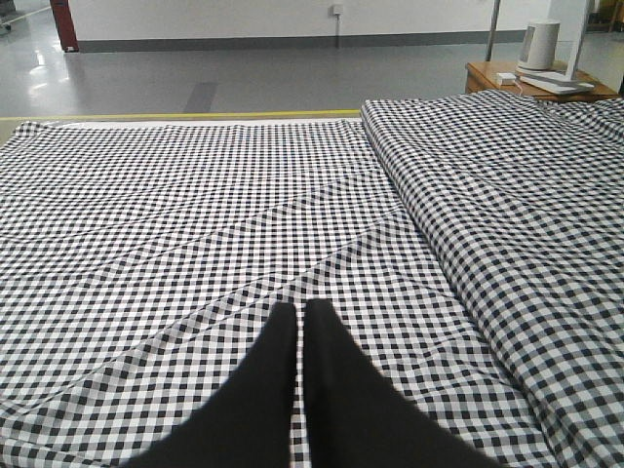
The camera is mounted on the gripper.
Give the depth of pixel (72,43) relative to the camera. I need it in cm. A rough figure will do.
458
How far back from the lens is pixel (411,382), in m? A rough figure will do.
0.62
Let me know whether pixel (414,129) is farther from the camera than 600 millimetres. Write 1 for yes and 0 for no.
1
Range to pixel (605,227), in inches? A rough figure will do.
30
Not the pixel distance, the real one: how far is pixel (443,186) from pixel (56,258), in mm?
734
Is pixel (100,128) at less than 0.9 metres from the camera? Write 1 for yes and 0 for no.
0
